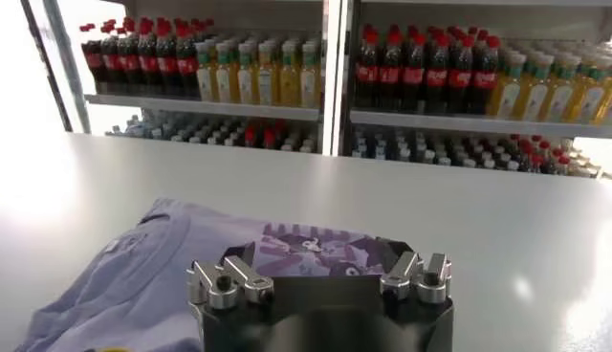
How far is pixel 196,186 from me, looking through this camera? It's 44.6 cm away.
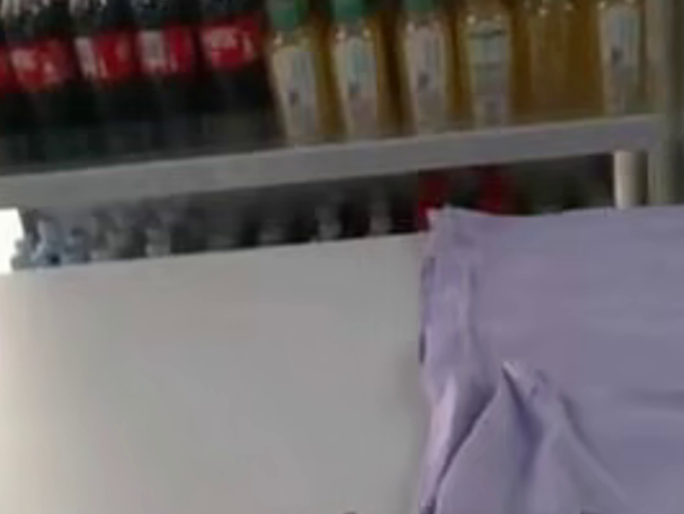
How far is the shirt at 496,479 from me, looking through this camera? It's 25.4 cm away.
